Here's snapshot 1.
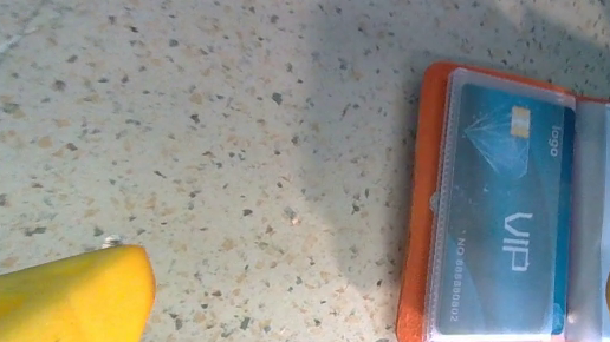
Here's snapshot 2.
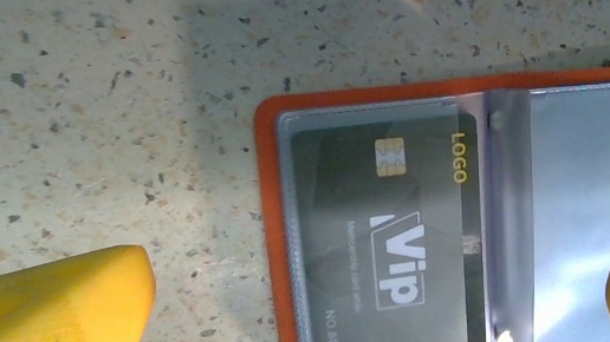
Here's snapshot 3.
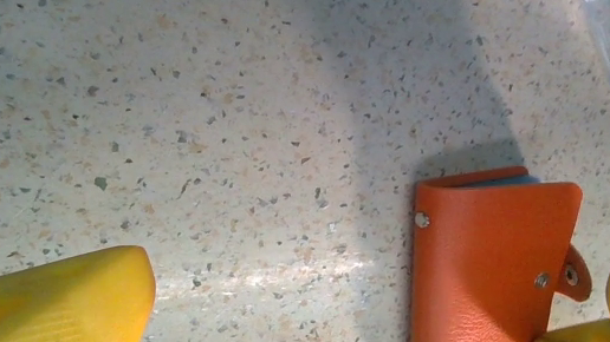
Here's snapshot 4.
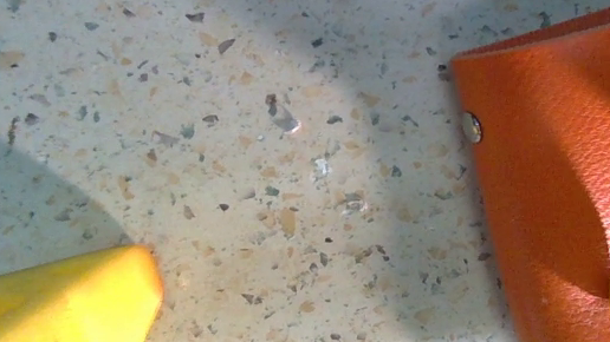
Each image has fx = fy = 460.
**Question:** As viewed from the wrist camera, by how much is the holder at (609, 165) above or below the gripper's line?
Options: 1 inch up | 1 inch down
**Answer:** 1 inch up

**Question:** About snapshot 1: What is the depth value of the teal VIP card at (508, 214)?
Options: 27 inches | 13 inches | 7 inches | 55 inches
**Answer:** 7 inches

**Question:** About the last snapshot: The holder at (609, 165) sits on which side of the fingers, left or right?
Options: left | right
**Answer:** right

